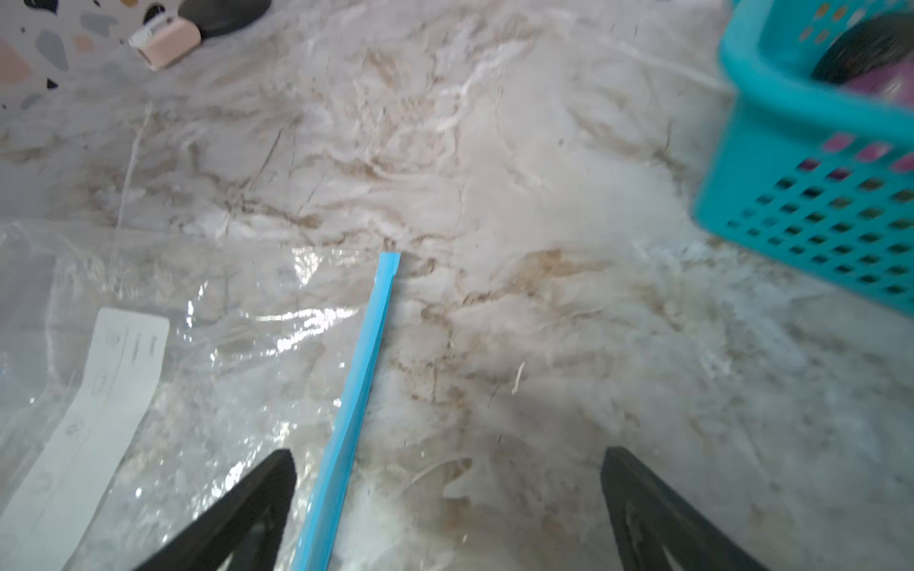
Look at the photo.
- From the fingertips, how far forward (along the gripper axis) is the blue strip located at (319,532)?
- 2.9 centimetres.
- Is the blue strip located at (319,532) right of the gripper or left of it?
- Left.
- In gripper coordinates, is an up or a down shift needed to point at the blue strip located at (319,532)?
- Down.
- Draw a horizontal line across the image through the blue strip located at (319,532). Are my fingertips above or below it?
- Above.
